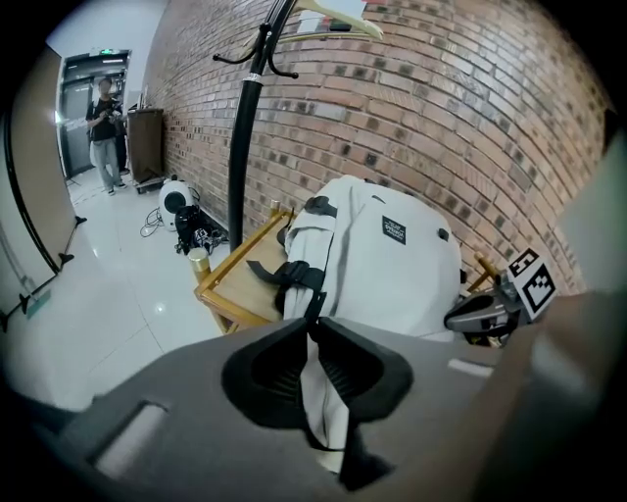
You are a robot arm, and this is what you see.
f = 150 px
Q: How long would a straight line from pixel (447, 242) to the black strap buckle located at (293, 275) be?
a) 653mm
b) 297mm
A: b
Q: How long would a straight line from pixel (245, 286) to pixel (339, 205) be?
a) 182mm
b) 307mm
c) 518mm
A: a
Q: How long would a straight line from pixel (311, 244) to pixel (300, 246) be?
a) 16mm
b) 31mm
A: a
Q: How long would a straight line from pixel (284, 130) to pixel (327, 266) be?
a) 474mm
b) 680mm
A: b
Q: Which is nearest the camera out of pixel (311, 244) and the black strap buckle located at (293, 275)?
a) pixel (311, 244)
b) the black strap buckle located at (293, 275)
A: b
Q: What depth would a depth sensor at the camera report for pixel (300, 246)?
a) 97mm
b) 192mm
A: b
Q: Find the distance between pixel (245, 286) and the camera.
a) 820mm
b) 390mm
c) 88mm
d) 185mm
A: d
Q: What's the z-distance of pixel (327, 266) from the camera?
a) 160mm
b) 74mm
c) 16mm
d) 34mm
A: a
